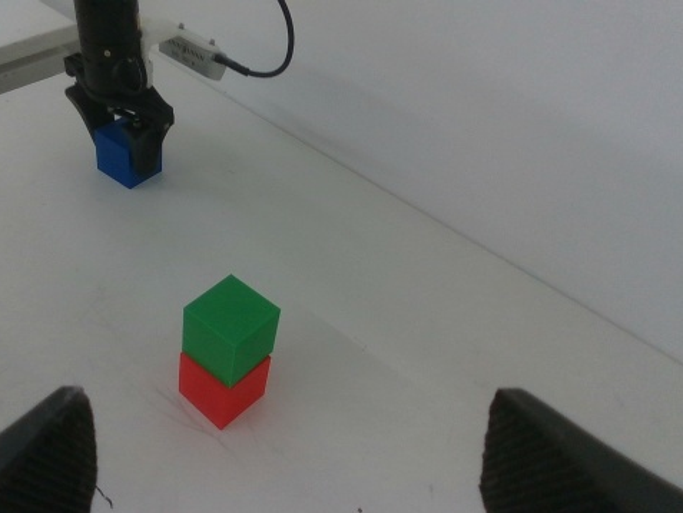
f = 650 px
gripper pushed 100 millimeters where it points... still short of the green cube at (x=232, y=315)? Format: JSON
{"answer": true}
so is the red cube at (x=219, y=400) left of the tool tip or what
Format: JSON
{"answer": true}
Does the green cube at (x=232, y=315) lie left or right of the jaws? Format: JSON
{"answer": "left"}
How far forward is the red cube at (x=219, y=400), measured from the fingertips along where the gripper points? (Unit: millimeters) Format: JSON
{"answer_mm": 327}
